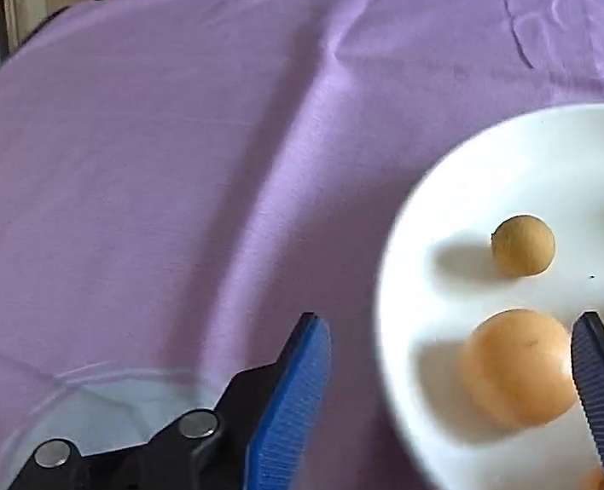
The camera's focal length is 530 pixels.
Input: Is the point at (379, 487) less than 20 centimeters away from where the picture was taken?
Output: yes
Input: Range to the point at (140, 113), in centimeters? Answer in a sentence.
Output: The point at (140, 113) has a depth from the camera of 35 centimeters.
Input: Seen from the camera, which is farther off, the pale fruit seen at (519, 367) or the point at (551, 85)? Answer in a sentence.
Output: Of the pair the pale fruit seen at (519, 367) and the point at (551, 85), the one farther out is the point at (551, 85).
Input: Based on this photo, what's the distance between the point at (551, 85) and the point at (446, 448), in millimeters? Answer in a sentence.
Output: Going straight from the point at (551, 85) to the point at (446, 448) covers 261 millimeters.
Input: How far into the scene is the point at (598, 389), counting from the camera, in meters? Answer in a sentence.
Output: In this image, the depth of the point at (598, 389) is roughly 0.09 meters.
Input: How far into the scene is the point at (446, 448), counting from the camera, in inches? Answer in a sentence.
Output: In this image, the depth of the point at (446, 448) is roughly 6 inches.
